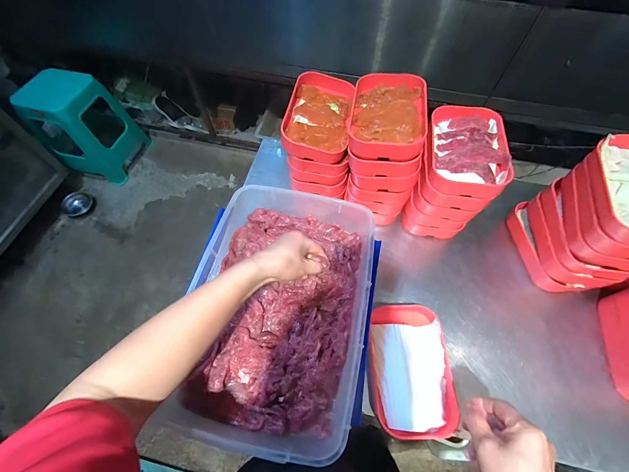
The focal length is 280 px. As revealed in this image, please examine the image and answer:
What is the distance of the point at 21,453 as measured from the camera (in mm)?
194

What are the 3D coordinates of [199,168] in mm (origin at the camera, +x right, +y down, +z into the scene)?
(-710, -417, 1723)

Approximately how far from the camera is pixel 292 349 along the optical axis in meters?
0.406

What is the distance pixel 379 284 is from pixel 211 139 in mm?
1538

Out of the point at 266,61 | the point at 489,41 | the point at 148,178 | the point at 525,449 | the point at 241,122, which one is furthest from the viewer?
the point at 266,61

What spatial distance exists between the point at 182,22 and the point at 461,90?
5.434 ft

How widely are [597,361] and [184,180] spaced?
5.978ft

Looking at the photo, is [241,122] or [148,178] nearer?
[148,178]

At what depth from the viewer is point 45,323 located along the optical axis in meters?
1.304

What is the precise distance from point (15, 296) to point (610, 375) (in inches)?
79.78

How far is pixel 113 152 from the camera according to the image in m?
1.561

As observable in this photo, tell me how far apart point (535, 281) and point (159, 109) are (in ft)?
6.790

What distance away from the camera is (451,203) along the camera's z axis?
49.1 cm

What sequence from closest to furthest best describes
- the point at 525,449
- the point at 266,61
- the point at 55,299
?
the point at 525,449 < the point at 55,299 < the point at 266,61

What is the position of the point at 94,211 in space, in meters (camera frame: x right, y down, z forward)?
(-1.206, -0.134, 1.525)

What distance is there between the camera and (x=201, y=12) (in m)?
1.768

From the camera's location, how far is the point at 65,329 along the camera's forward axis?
1.343 m

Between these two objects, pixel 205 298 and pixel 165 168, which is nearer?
pixel 205 298

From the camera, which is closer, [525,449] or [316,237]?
[525,449]

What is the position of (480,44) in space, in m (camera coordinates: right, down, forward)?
(0.620, -0.714, 1.042)

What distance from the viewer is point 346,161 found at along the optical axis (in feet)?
1.686

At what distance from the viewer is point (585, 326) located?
51.0cm

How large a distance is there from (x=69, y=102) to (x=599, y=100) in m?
2.295
